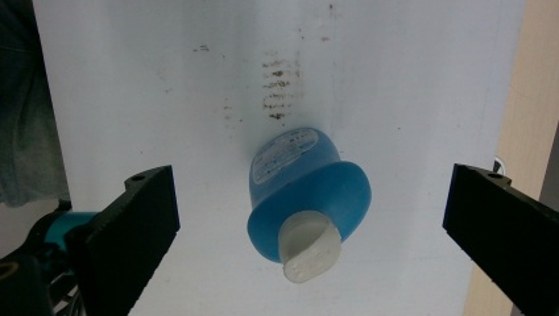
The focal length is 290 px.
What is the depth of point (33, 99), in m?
0.38
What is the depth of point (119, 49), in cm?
29.2
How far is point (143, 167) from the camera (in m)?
0.33
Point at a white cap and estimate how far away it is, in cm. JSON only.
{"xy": [309, 233], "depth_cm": 14.2}
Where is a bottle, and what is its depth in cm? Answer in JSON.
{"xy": [309, 187], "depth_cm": 16.8}
